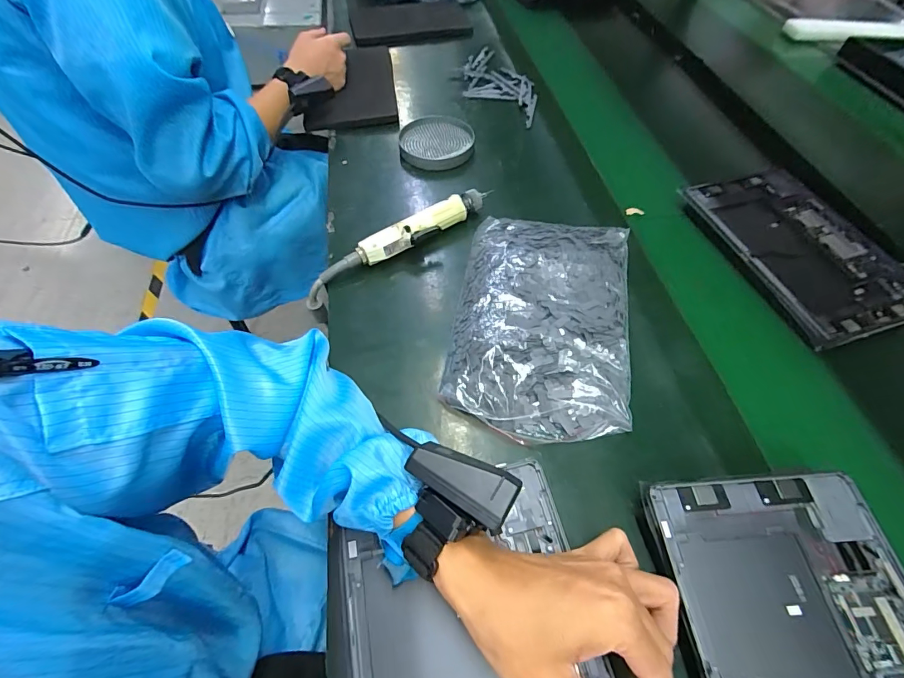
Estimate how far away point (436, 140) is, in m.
0.626
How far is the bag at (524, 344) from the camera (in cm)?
44.5
